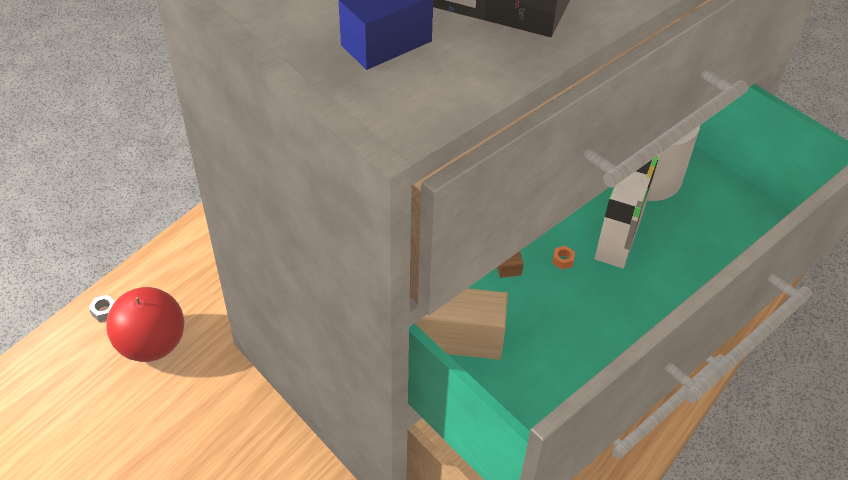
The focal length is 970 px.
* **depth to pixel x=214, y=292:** 112.1 cm.
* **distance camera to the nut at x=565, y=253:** 93.9 cm.
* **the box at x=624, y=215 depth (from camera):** 88.2 cm.
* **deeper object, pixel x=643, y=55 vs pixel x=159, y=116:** Pixel x=159, y=116.
